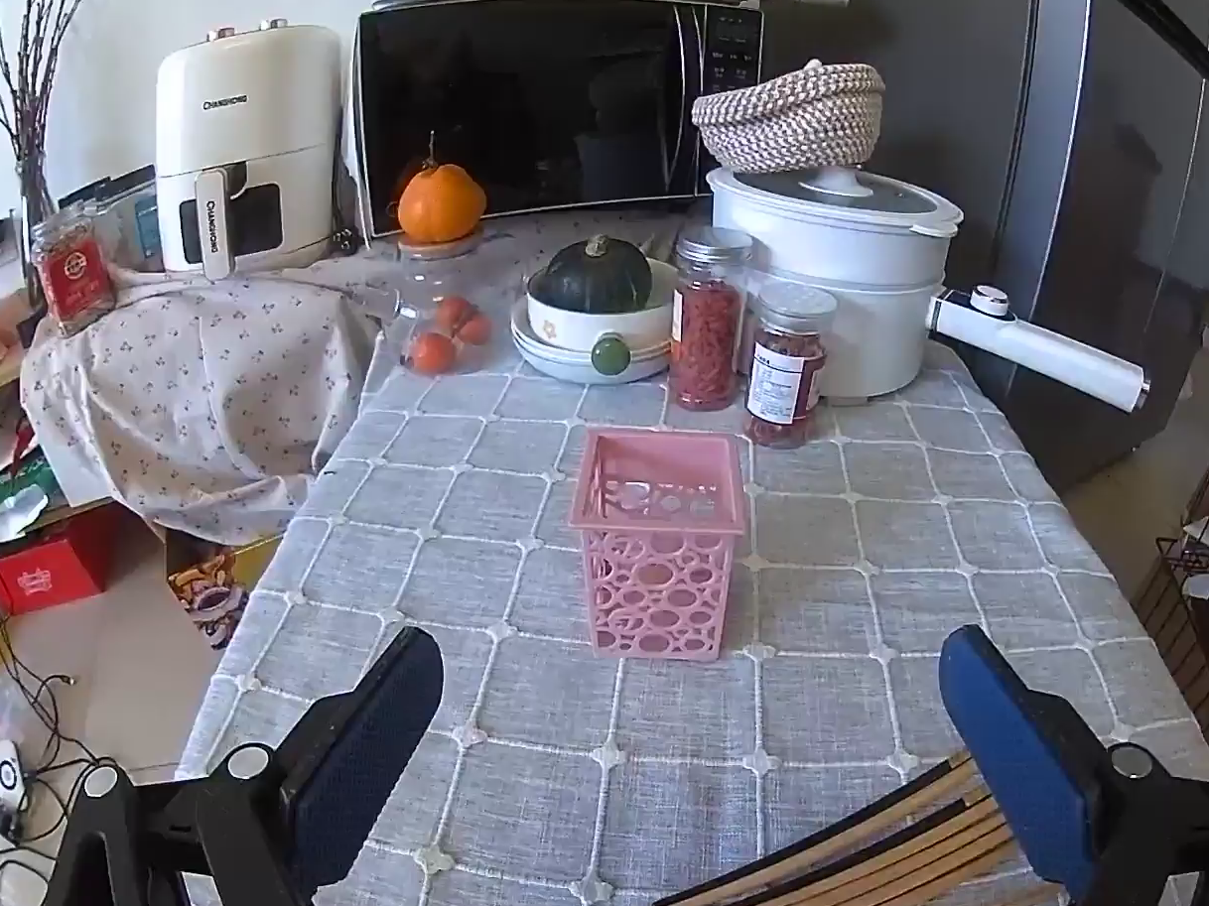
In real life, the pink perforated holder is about 0.121 m long.
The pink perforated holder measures 0.068 m across.
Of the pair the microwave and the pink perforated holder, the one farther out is the microwave.
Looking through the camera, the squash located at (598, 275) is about 0.522 m away.
